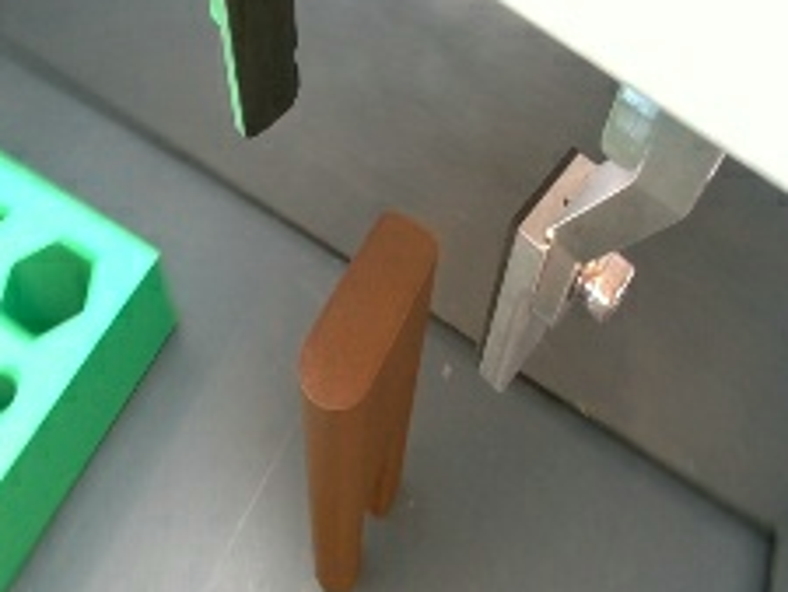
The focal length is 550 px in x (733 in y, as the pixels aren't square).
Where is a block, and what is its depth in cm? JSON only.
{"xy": [358, 366], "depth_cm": 16.4}
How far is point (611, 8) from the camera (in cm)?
7.3
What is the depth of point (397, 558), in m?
0.289
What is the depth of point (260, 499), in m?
0.302
